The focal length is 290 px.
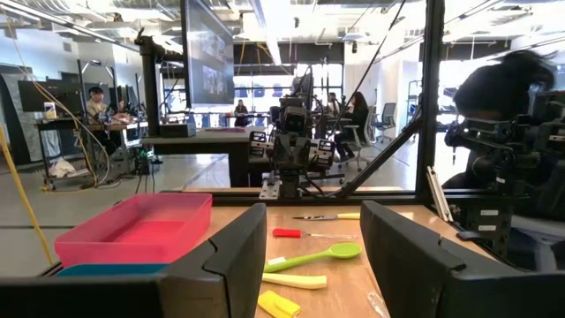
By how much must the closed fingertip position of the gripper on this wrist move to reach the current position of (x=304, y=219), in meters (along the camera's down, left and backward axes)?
(0.118, -0.036, -0.573)

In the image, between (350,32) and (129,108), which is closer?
(129,108)

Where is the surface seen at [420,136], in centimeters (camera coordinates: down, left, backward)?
(-6.7, -35.2, -73.9)

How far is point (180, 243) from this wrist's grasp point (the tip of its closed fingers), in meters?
0.436

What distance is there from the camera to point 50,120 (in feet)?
11.934

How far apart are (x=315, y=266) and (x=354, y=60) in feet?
16.280

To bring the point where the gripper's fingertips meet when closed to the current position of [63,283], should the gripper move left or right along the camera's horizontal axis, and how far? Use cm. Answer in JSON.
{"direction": "left", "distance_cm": 3.8}

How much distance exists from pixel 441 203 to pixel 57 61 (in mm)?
5723

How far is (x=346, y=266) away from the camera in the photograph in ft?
1.575

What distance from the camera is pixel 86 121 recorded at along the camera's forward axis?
3708 mm

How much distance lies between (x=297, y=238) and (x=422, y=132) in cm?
42.6

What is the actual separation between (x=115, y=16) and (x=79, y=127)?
1939 millimetres

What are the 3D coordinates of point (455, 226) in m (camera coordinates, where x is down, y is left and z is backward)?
(0.141, -0.375, -0.621)

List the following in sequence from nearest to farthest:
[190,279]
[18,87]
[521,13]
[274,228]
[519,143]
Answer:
[190,279] < [274,228] < [519,143] < [18,87] < [521,13]

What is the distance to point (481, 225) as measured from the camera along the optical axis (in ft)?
2.522

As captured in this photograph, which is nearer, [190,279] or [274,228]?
[190,279]

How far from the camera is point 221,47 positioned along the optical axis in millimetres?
1436

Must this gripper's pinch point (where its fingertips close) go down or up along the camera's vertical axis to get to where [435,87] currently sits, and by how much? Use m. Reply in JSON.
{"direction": "up", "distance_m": 0.205}

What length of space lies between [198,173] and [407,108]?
3.393 meters

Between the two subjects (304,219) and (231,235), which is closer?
(231,235)

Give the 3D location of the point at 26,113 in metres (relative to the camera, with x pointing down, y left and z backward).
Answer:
(-0.679, 3.615, -3.950)

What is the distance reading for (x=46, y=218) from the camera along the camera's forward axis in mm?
2740

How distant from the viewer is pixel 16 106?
3.861 metres

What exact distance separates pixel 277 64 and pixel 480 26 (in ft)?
10.707

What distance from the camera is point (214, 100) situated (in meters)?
1.348

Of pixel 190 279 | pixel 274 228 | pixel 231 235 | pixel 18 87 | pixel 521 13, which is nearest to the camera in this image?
pixel 190 279

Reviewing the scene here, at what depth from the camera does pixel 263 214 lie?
0.314ft
